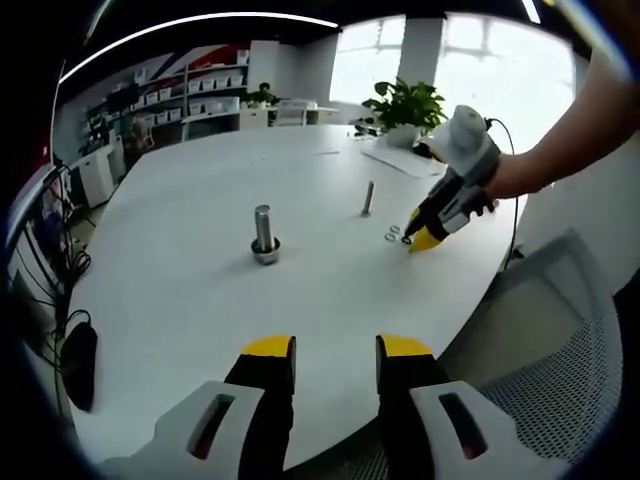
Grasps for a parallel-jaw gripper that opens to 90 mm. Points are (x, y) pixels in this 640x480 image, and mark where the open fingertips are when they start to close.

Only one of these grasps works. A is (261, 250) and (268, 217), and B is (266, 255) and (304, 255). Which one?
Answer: A

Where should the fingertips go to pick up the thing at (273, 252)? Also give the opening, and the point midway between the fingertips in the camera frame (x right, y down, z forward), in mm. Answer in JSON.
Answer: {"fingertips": [[247, 235], [281, 231]], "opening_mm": 39, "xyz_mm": [-76, -12, 232]}

